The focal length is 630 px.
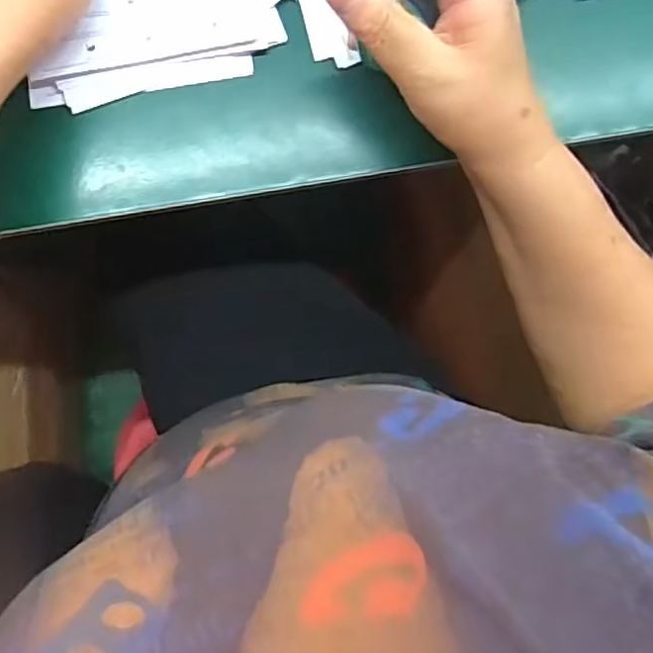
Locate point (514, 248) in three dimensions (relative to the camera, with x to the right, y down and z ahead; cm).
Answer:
(10.3, -4.7, 35.6)

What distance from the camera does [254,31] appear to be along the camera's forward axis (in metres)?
0.340

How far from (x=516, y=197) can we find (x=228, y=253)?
36.2cm

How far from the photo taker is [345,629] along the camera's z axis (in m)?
0.232

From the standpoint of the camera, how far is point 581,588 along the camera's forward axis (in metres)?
0.211

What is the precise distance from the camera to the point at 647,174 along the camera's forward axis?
87.8 cm

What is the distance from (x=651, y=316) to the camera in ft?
1.179

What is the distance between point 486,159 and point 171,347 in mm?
392

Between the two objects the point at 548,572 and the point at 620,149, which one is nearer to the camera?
the point at 548,572

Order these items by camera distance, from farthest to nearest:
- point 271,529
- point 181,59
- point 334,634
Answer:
point 181,59, point 271,529, point 334,634

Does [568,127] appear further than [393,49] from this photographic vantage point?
Yes

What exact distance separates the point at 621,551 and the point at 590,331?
0.183 meters

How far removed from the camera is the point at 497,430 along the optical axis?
0.905ft

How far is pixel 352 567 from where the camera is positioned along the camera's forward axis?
0.254m

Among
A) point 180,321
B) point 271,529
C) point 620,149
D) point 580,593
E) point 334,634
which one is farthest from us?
point 620,149

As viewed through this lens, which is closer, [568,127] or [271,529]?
[271,529]

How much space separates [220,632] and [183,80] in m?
0.276

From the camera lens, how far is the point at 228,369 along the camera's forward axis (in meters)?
0.617

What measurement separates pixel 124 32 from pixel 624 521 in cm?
33.3

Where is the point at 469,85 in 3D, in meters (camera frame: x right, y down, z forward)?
(0.064, -0.110, 0.273)

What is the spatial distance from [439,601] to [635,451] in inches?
3.43

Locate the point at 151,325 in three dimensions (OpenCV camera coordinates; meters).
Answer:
(-0.170, -0.006, 0.602)

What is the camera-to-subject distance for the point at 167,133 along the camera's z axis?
0.355 metres
